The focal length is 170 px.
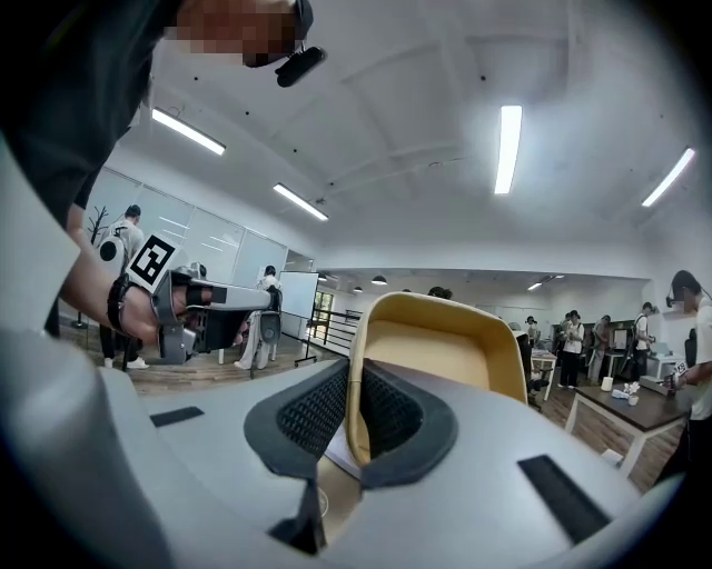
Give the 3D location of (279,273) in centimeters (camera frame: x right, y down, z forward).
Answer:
(-190.0, -18.4, 391.3)

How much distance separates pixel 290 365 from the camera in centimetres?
280.5

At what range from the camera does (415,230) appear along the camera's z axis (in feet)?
11.595

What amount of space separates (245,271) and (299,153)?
2.655 m

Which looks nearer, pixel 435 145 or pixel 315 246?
pixel 435 145

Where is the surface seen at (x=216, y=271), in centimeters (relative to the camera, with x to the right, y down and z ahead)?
(-280.8, -19.4, 279.2)

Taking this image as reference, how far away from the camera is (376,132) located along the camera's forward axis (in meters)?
2.132

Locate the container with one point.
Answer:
(436, 358)

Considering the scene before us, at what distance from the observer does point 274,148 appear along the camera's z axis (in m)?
2.454

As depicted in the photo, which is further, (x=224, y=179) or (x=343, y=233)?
(x=343, y=233)

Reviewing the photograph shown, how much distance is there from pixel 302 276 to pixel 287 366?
5.701ft

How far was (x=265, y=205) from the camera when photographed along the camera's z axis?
3.561 metres

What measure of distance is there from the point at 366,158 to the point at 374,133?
531 millimetres

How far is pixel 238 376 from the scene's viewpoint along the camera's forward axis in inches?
76.26

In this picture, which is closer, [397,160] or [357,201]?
[397,160]

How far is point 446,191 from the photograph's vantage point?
9.821 feet

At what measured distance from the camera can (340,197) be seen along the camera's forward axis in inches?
148.58

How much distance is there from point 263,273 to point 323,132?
10.206 ft
